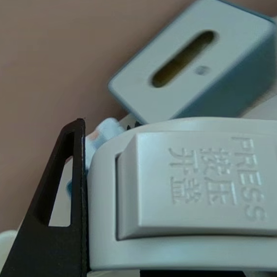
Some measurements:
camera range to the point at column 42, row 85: 15.7 inches
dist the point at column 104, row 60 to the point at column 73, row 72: 1.8 inches
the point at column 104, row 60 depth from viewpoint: 16.7 inches
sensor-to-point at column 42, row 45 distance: 14.3 inches
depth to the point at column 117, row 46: 16.6 inches
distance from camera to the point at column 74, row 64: 15.9 inches
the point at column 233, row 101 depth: 15.9 inches
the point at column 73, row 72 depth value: 16.1 inches
